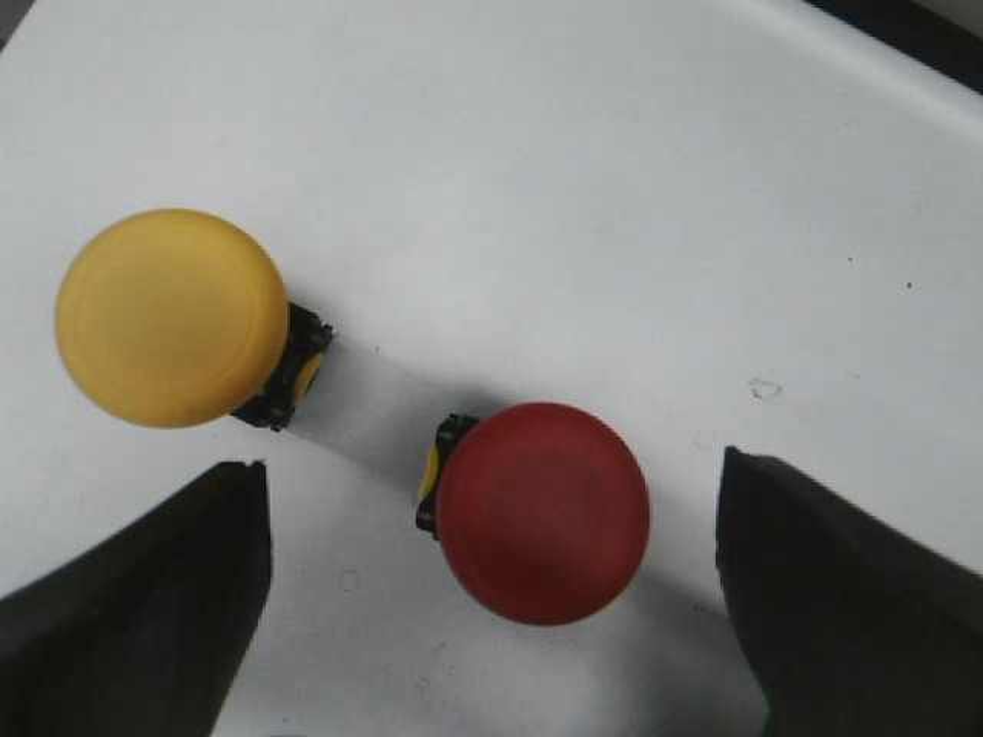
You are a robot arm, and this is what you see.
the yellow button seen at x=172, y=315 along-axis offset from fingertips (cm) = 2.7
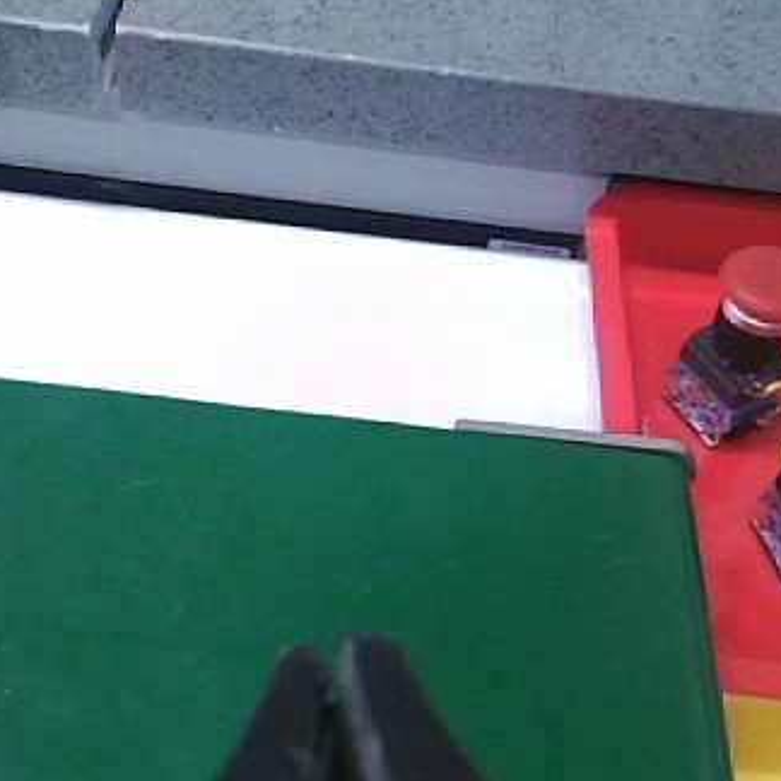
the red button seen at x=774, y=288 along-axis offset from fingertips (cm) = 31.8
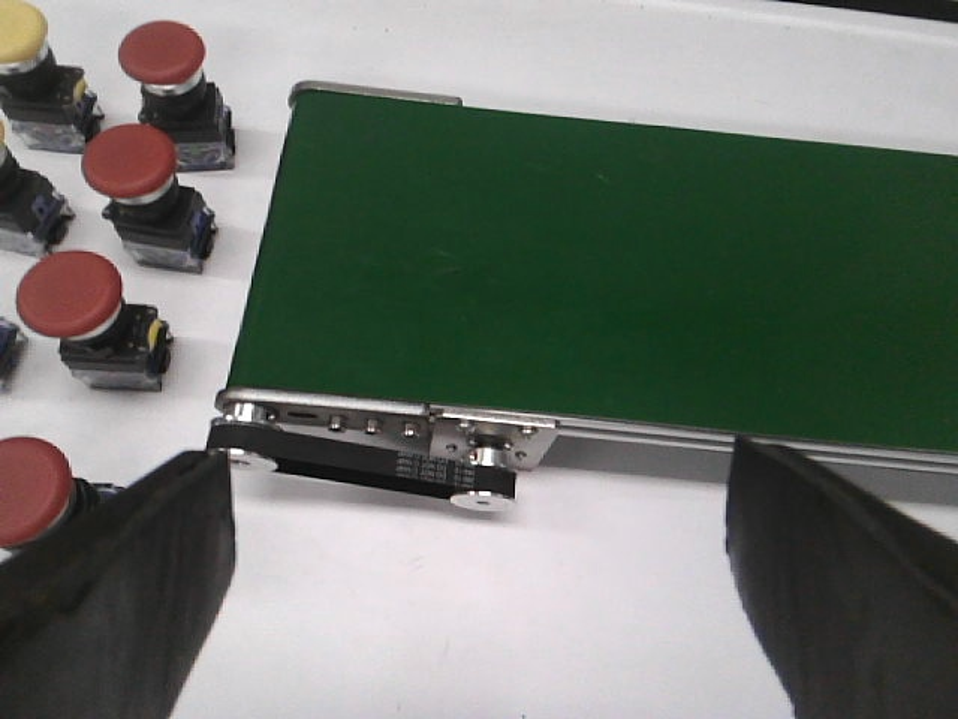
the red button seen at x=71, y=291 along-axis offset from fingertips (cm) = 17.7
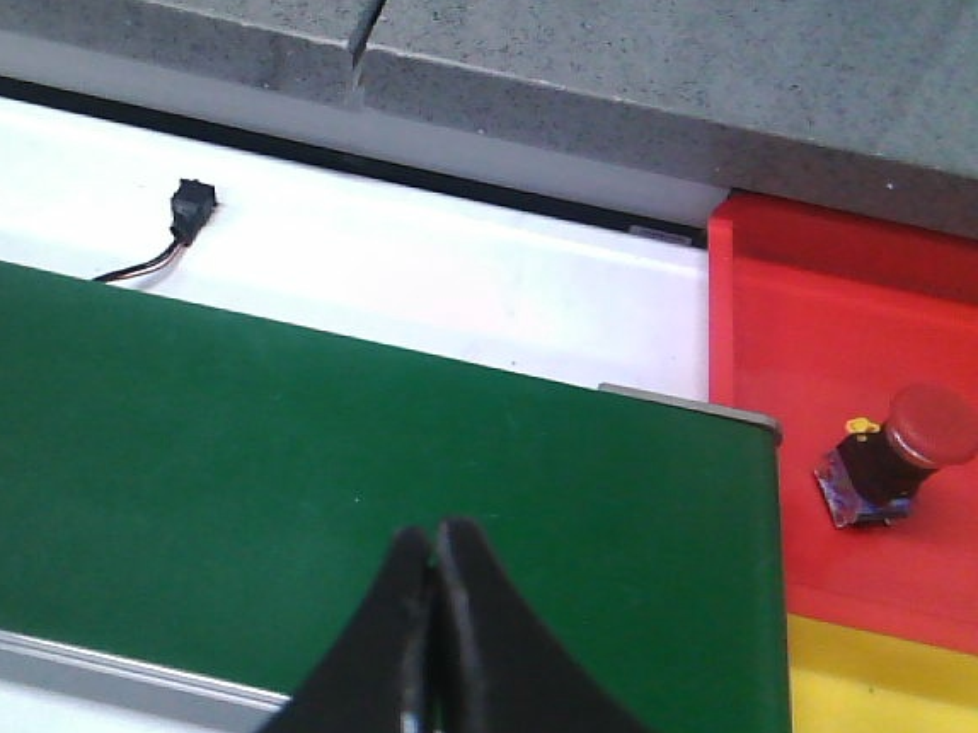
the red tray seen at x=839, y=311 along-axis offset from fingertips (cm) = 36.5
